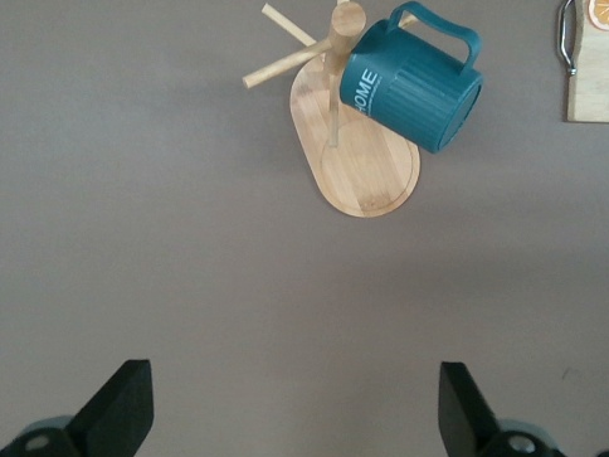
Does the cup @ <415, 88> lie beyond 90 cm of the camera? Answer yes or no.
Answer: no
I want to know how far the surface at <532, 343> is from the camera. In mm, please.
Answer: Around 671 mm.
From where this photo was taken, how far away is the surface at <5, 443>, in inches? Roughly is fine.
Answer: 27 in, roughly.
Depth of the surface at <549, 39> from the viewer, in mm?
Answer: That's 611 mm.
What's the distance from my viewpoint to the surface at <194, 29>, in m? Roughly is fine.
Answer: It's about 0.61 m away.
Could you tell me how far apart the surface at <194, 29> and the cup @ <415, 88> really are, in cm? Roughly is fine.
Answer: About 36 cm apart.
